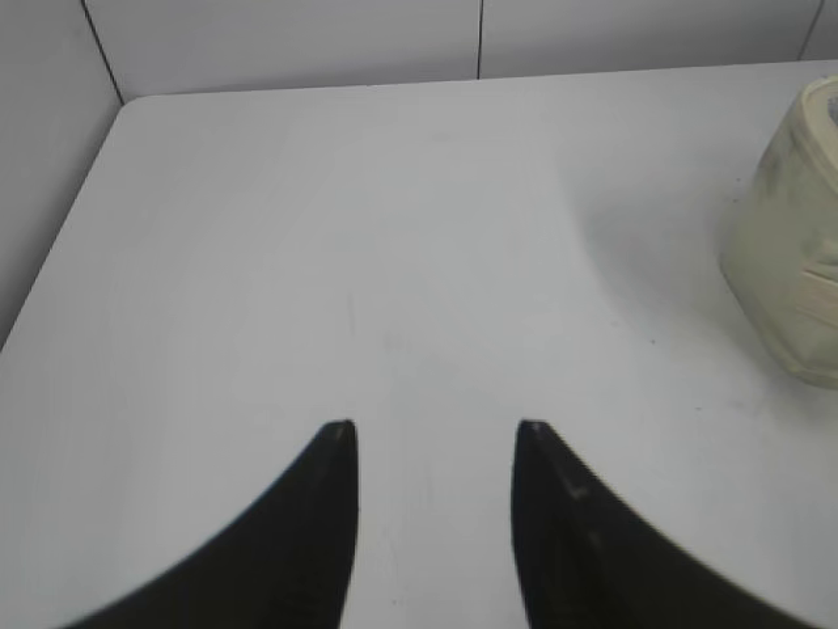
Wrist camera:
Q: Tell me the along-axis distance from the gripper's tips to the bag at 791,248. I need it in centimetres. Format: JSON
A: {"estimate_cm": 26.4}
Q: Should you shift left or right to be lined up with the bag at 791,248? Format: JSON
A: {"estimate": "right"}
